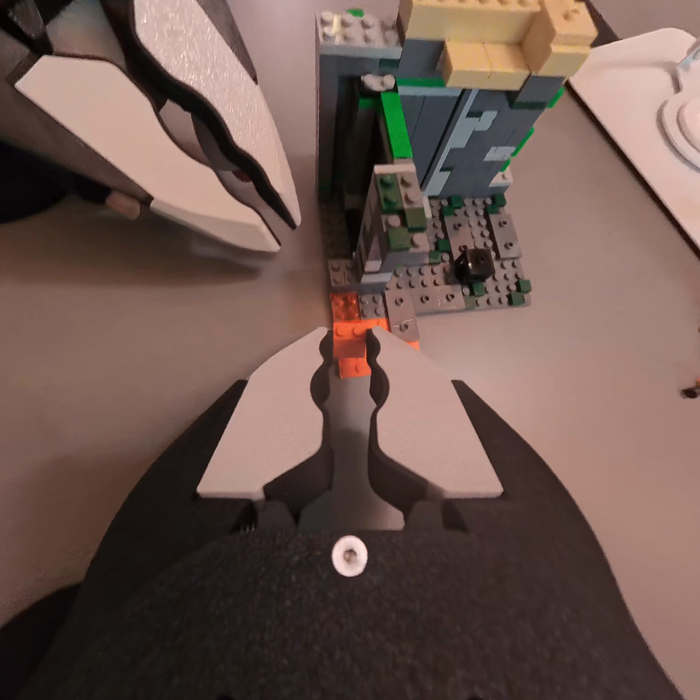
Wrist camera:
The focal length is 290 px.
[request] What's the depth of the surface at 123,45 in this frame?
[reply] Roughly 11.3 centimetres.
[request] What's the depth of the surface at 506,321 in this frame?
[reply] Roughly 18.7 centimetres.
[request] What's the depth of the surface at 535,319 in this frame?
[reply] Roughly 19.0 centimetres.
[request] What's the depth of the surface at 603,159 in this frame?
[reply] Roughly 23.1 centimetres.
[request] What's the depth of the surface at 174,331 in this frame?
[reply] Roughly 16.1 centimetres.
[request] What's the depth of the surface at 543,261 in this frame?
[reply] Roughly 20.1 centimetres.
